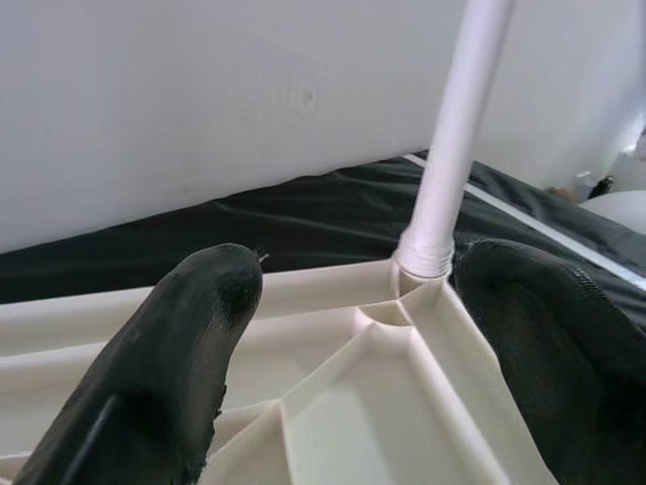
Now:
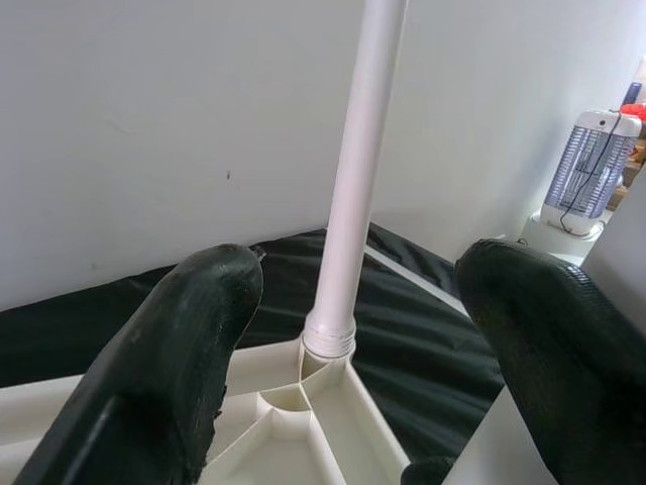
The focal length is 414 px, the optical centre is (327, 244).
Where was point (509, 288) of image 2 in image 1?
on the gripper
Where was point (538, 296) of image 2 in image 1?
on the gripper
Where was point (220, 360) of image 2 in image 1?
on the gripper
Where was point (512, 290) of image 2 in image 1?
on the gripper
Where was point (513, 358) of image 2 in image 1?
on the gripper
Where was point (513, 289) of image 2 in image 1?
on the gripper
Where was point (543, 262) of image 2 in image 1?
on the gripper
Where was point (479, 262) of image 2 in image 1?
on the gripper
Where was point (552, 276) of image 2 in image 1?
on the gripper
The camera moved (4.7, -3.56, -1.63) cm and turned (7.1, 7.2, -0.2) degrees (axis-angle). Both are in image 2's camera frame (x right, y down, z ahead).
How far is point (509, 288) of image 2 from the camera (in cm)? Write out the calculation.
Match in image 1: it moves with the camera, so can't triangulate
Estimated depth ≈ 7.9 cm
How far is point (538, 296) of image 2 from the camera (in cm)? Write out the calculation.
Match in image 1: it moves with the camera, so can't triangulate
Estimated depth ≈ 7.3 cm
